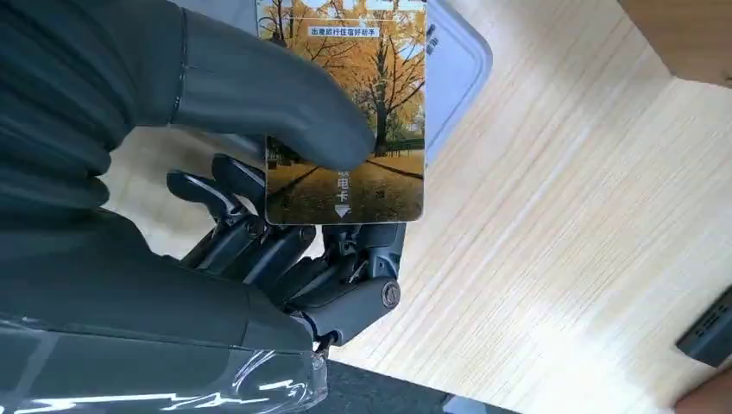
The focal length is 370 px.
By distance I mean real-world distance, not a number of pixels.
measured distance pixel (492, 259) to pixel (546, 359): 11cm
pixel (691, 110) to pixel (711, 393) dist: 27cm
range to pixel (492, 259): 22cm
